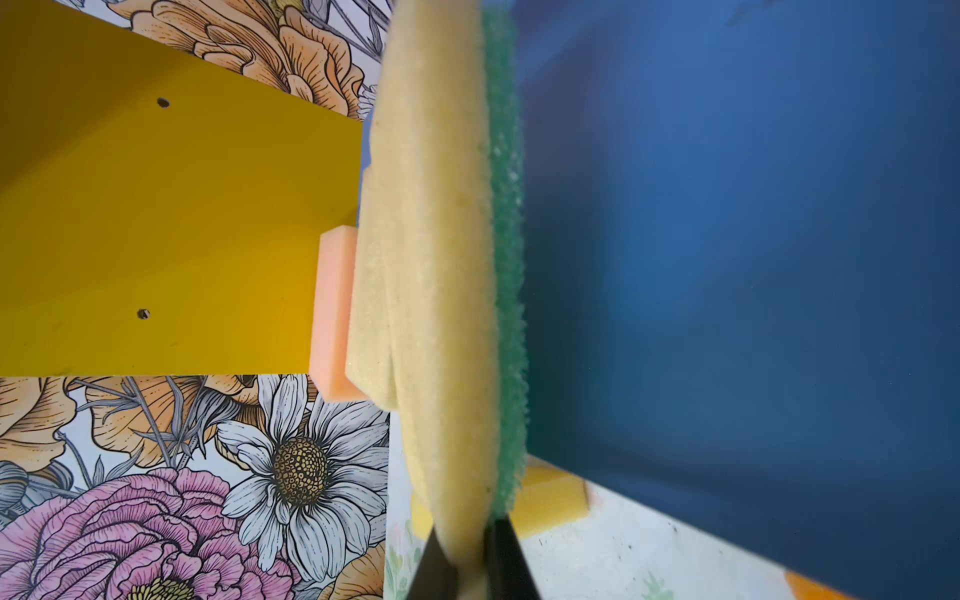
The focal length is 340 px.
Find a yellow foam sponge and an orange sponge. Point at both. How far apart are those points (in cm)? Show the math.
Yellow foam sponge: at (551, 498), depth ≈ 22.6 cm
Orange sponge: at (338, 242), depth ≈ 20.9 cm
Offset in the image plane ≈ 20.9 cm
Depth offset = 22.6 - 20.9 = 1.7 cm
Total distance = √(offset in the image plane² + depth offset²) = √(20.9² + 1.7²) = 21.0 cm
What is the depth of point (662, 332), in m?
0.070
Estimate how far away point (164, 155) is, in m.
0.217
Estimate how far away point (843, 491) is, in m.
0.048
